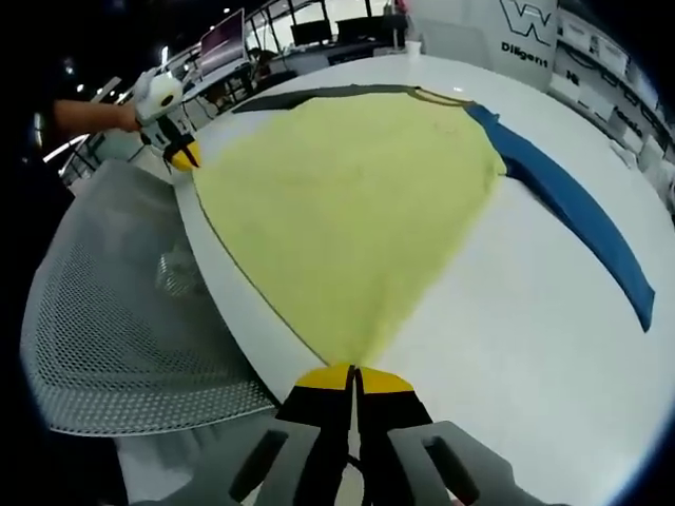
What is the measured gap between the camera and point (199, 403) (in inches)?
3.44

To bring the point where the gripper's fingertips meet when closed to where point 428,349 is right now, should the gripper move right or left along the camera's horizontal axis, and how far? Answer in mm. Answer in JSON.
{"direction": "right", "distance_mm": 36}

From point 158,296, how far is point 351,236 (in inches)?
7.87

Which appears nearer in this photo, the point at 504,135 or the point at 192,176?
the point at 504,135

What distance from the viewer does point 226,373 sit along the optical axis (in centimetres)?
12.4

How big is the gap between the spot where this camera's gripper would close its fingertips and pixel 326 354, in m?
0.025

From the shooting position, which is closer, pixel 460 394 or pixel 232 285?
pixel 460 394

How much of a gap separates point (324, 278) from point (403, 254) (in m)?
0.058

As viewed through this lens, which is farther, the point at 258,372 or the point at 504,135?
the point at 504,135

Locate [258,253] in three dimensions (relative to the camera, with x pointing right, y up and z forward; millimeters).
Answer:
(-75, 8, 175)

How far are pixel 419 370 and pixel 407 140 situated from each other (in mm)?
235

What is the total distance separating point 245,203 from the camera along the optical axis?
211 millimetres

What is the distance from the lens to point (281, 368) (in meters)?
0.127

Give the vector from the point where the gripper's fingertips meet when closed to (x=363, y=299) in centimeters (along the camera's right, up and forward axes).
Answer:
(-0.2, 3.2, 1.5)

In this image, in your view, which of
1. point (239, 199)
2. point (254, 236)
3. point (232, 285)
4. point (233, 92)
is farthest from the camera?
point (233, 92)

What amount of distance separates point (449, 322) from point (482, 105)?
0.389m

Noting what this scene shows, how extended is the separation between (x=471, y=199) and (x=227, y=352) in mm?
237

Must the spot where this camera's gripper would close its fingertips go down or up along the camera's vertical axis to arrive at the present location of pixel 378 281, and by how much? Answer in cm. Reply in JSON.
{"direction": "up", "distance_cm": 4.3}

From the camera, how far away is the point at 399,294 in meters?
0.140

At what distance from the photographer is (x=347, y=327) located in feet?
0.442

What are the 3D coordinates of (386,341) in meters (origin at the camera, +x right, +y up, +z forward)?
(0.023, -0.047, 0.127)

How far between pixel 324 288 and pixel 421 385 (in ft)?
0.292

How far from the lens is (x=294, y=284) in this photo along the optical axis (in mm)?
155

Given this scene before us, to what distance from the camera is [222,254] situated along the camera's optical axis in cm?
18.4

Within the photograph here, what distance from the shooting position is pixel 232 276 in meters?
0.169

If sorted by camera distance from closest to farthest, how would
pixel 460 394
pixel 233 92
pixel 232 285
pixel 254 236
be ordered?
pixel 460 394 → pixel 232 285 → pixel 254 236 → pixel 233 92

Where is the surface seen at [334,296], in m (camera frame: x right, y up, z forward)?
(-0.009, -0.022, 0.146)
